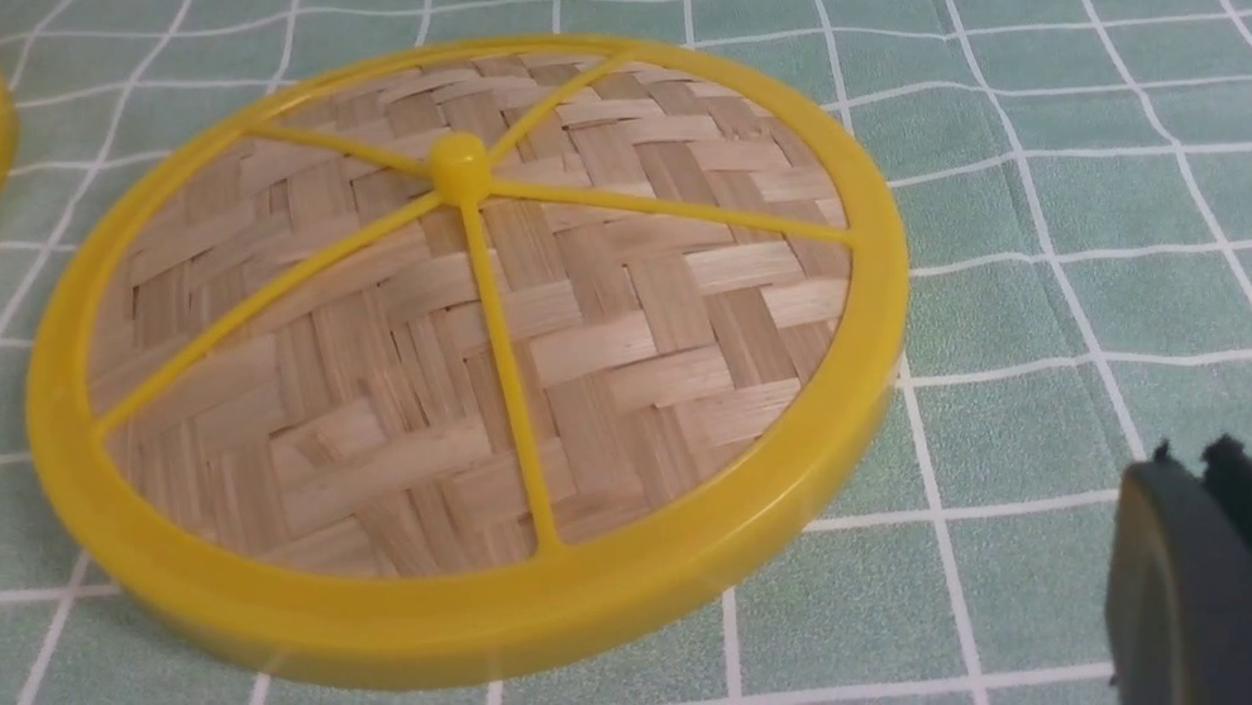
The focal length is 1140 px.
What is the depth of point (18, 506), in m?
0.270
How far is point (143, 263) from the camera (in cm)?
29.6
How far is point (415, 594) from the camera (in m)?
0.225
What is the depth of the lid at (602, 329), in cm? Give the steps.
True span: about 20.5 cm
Opposite edges: (37, 466), (907, 256)
Span in pixels = sqrt((907 - 37)^2 + (466 - 256)^2) = 895 px
Distance from the camera = focal length * true span / span in pixels = 1140 * 20.5 / 895 = 26.1 cm
